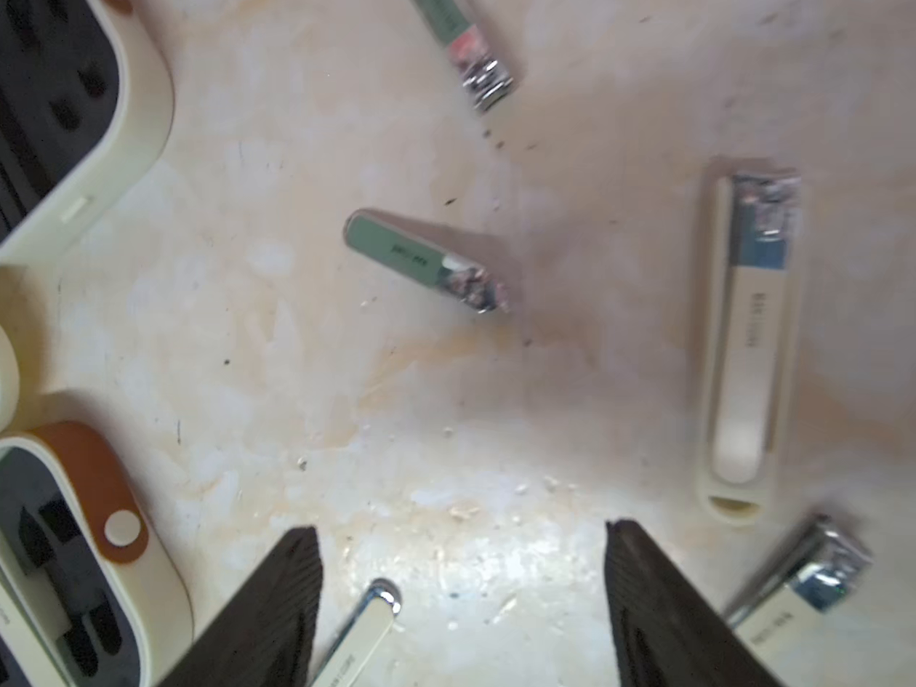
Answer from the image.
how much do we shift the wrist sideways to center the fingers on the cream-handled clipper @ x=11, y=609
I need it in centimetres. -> Estimate: 16.7 cm to the left.
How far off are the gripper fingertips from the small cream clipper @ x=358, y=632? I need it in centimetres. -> 9.7 cm.
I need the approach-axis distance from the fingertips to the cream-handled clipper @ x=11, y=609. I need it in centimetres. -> Roughly 5.0 cm ahead of the tips.
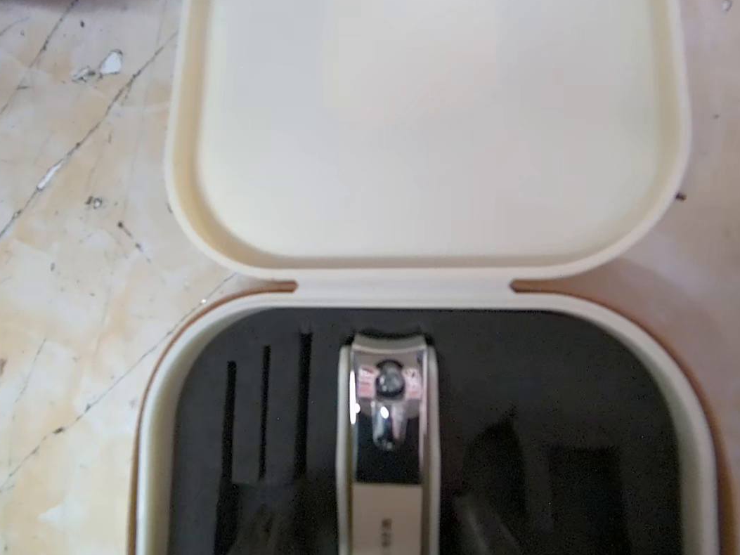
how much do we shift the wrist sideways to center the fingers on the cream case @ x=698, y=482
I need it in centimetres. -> Estimate: 6.8 cm to the right.
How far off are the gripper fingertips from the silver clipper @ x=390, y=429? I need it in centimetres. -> 2.3 cm.
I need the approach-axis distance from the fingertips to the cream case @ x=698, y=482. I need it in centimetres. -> Roughly 0.7 cm ahead of the tips.
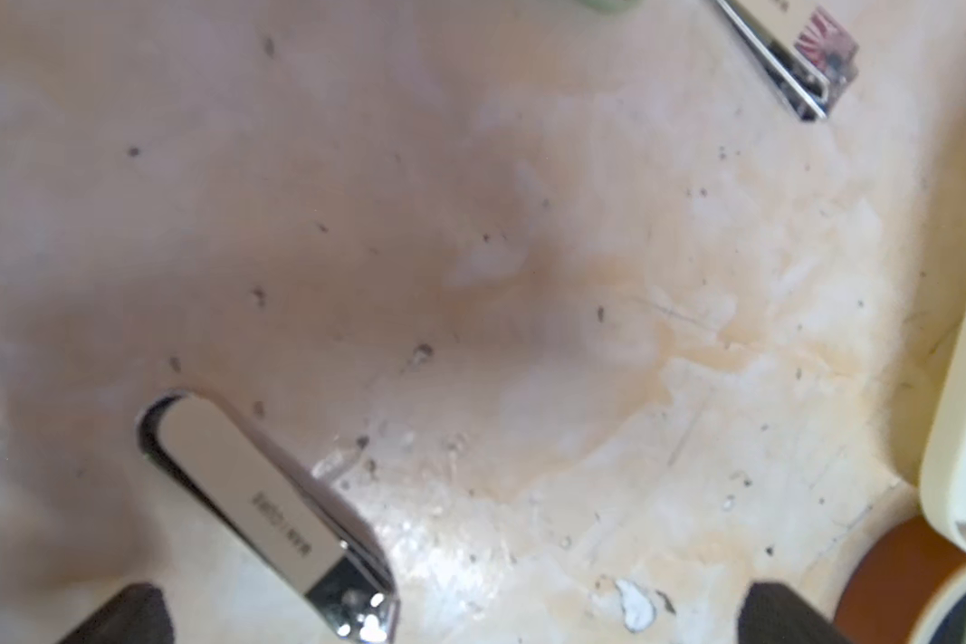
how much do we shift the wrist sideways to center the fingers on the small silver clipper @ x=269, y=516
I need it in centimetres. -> Estimate: 3.0 cm to the left.
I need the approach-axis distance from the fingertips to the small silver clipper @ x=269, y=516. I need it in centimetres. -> Roughly 1.2 cm ahead of the tips.
